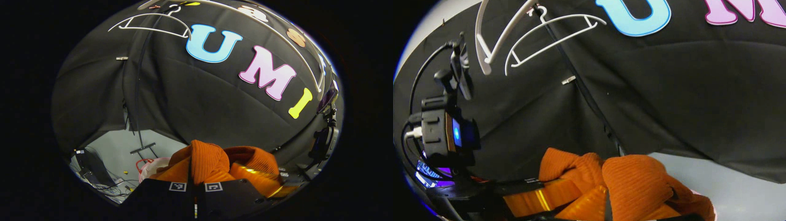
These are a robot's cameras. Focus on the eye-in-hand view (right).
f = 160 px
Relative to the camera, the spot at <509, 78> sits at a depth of 0.805 m.
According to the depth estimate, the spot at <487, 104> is 0.770 m from the camera.
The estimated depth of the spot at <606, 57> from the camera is 0.710 m.
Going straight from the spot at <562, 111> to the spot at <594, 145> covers 0.383 m.
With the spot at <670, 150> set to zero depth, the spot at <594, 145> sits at 0.266 m.
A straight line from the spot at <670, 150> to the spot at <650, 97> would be 0.475 m long.
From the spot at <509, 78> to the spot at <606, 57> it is 0.576 m.
